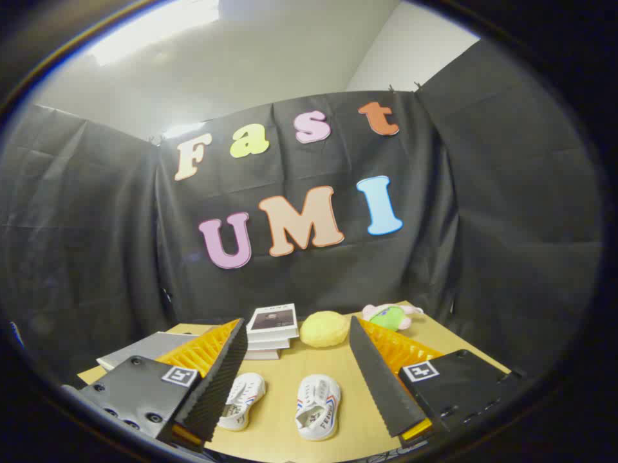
For this image, determine the depth of the spot at pixel (x=320, y=211). Answer in a sentence.
The camera sees the spot at pixel (x=320, y=211) at a depth of 1.040 meters.
Say which is nearer to the lens: the spot at pixel (x=256, y=158) or the spot at pixel (x=269, y=388). Answer in a sentence.
Of the spot at pixel (x=269, y=388) and the spot at pixel (x=256, y=158), the one nearer the lens is the spot at pixel (x=269, y=388).
How far does the camera sit from the spot at pixel (x=141, y=179)? Answer in a sentence.
In camera coordinates, the spot at pixel (x=141, y=179) has a depth of 1.006 meters.
Which is further off, the spot at pixel (x=265, y=337) or the spot at pixel (x=212, y=253)? Answer in a sentence.
Of the spot at pixel (x=265, y=337) and the spot at pixel (x=212, y=253), the more remote from the camera is the spot at pixel (x=212, y=253).
From the camera, how far is the spot at pixel (x=243, y=254)? Answer in a sentence.
The camera sees the spot at pixel (x=243, y=254) at a depth of 1.071 meters.
Between the spot at pixel (x=256, y=158) and the spot at pixel (x=265, y=337), what's the distance? Answer in a sentence.
Measured point to point, the spot at pixel (x=256, y=158) and the spot at pixel (x=265, y=337) are 1.026 meters apart.
